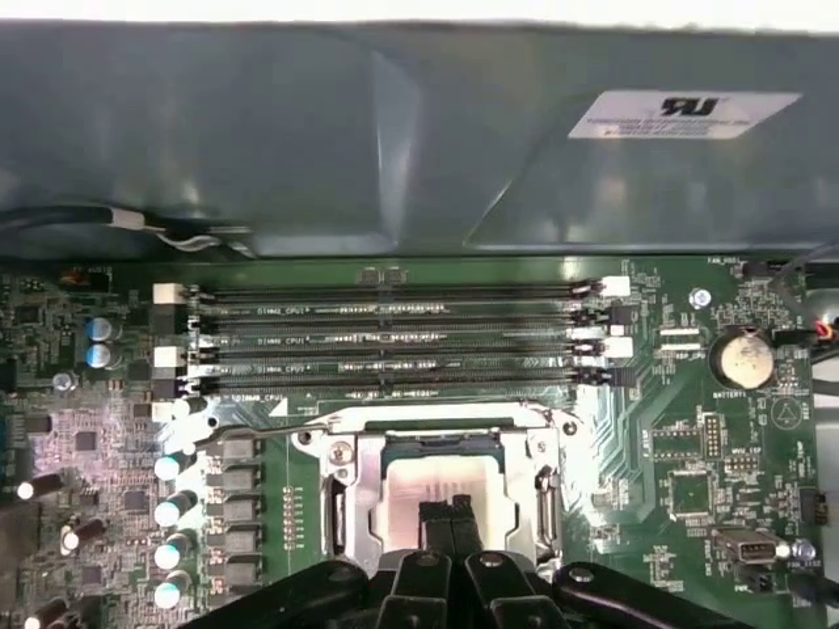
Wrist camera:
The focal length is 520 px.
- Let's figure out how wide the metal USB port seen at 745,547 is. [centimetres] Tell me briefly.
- Roughly 1.2 cm.
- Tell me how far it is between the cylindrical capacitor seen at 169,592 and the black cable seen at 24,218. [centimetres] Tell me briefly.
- Around 12.3 cm, point to point.
